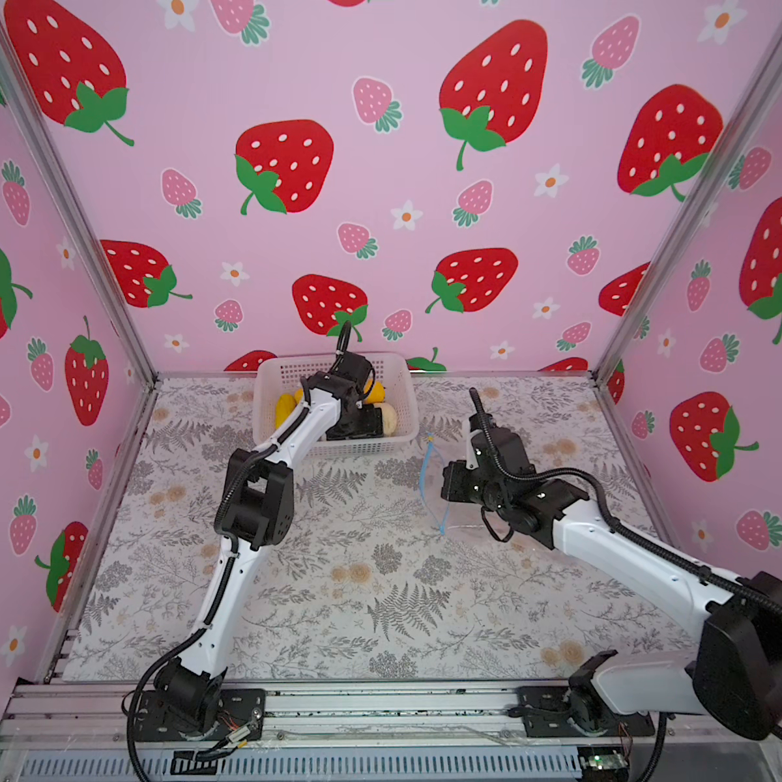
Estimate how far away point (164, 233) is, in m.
0.970
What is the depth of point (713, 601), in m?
0.442
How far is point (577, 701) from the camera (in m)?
0.671
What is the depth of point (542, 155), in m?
0.874
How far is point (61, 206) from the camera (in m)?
0.891
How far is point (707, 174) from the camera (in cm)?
87.7
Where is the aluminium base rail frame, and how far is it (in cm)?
(51, 731), 74.4 cm
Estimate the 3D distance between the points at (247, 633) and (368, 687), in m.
0.228
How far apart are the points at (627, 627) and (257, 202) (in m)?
1.050
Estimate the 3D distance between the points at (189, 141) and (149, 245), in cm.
23.8
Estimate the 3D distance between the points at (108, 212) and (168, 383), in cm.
42.7
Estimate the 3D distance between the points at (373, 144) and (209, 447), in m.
0.711
